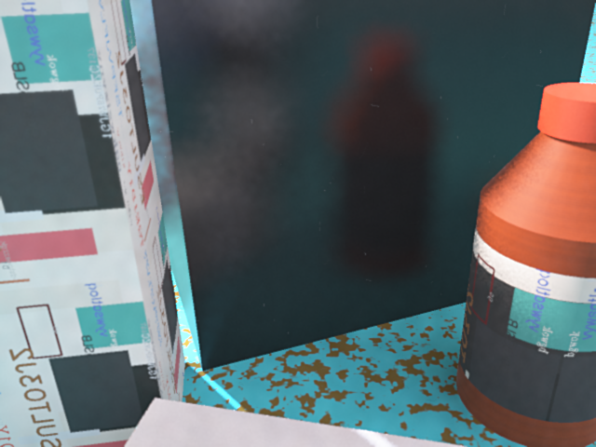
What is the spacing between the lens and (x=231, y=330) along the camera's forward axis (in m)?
0.251

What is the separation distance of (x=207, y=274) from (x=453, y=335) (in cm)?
13.0

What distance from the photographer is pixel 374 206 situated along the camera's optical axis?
25.1 cm

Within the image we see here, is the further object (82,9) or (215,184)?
(215,184)

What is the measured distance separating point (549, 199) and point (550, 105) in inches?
1.23

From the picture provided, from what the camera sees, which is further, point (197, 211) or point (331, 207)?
point (331, 207)

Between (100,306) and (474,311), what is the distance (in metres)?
0.139

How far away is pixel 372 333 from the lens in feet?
0.907

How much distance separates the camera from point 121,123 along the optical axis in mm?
157

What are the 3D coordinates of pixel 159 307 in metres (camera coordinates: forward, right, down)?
(0.197, -0.051, 0.031)

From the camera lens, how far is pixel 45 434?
184mm

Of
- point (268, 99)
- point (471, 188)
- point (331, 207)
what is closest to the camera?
point (268, 99)

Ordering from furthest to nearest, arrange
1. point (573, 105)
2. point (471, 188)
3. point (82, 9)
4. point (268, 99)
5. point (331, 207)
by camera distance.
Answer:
point (471, 188) → point (331, 207) → point (268, 99) → point (573, 105) → point (82, 9)

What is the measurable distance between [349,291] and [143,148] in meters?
0.126

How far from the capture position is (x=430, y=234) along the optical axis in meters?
0.270

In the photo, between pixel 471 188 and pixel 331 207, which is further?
pixel 471 188

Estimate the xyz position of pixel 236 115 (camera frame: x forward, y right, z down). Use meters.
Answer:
(0.210, -0.024, -0.042)

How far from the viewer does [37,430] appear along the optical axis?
7.19 inches

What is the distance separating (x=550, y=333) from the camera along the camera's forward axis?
7.33 inches

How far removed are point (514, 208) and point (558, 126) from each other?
3.0 cm

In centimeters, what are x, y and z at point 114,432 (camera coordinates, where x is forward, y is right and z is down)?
(18.8, -6.5, 7.3)

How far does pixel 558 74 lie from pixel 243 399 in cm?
21.2

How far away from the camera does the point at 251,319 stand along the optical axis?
252 millimetres
